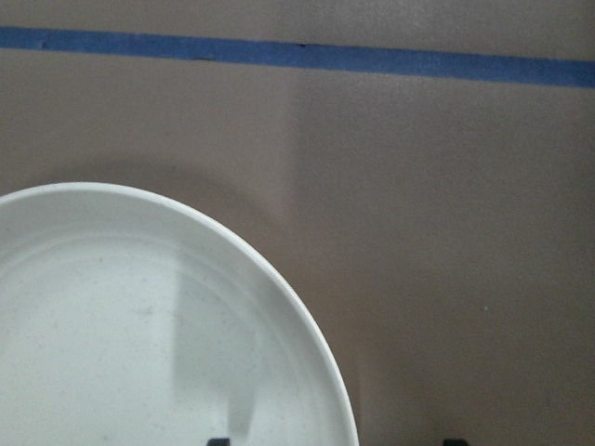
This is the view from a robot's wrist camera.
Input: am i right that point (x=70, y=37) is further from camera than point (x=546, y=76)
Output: yep
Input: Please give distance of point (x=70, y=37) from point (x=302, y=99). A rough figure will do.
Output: 11 centimeters
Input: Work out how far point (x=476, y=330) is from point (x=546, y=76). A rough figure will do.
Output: 10 centimeters
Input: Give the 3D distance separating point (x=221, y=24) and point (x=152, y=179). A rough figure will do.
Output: 7 centimeters
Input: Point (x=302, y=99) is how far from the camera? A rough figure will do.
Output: 17 centimeters
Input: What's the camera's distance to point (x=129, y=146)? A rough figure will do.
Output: 18 centimeters
